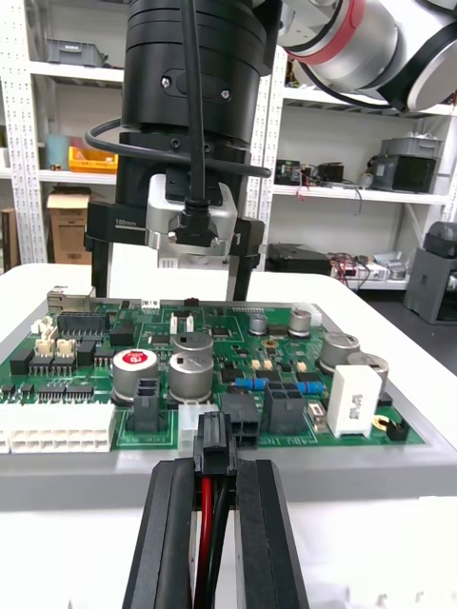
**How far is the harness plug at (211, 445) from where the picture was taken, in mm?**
Looks like 108mm.

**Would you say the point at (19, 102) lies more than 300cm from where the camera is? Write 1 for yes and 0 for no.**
0

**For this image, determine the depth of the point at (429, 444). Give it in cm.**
14.3cm.

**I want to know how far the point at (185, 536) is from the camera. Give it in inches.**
Somewhere near 3.2in.

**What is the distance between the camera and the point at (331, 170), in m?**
It's about 2.741m away.

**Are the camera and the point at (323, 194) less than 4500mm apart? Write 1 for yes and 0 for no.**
1

